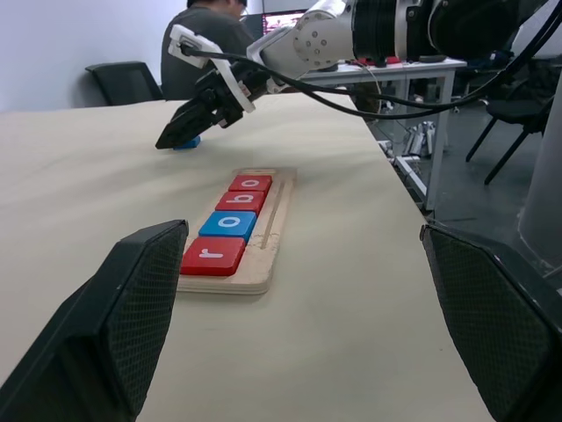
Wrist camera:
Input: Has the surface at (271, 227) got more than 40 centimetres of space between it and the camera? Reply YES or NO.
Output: NO
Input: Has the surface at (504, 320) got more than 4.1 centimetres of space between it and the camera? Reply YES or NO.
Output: YES
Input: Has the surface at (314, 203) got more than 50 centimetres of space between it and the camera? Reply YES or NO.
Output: NO
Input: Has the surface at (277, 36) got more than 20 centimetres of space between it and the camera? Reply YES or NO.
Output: YES
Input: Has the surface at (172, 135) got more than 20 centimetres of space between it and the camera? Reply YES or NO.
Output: YES
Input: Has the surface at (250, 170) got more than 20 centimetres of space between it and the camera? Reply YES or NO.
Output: YES
